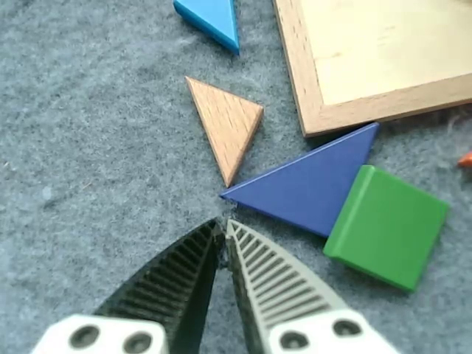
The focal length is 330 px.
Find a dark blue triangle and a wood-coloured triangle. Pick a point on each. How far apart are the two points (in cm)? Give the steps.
Dark blue triangle: pixel (310, 185), depth ~ 12.6 cm
Wood-coloured triangle: pixel (227, 125), depth ~ 13.2 cm
Offset in the image plane ~ 3.9 cm
Depth offset = 13.2 - 12.6 = 0.6 cm
Total distance = sqrt(offset in the image plane**2 + depth offset**2) = sqrt(3.9**2 + 0.6**2) = 3.9 cm
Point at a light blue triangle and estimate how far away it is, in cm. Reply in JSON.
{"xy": [212, 18], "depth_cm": 13.6}
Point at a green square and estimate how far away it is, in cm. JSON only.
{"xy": [385, 228], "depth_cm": 11.8}
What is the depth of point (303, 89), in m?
0.129
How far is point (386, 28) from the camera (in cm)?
13.4
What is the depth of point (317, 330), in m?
0.071
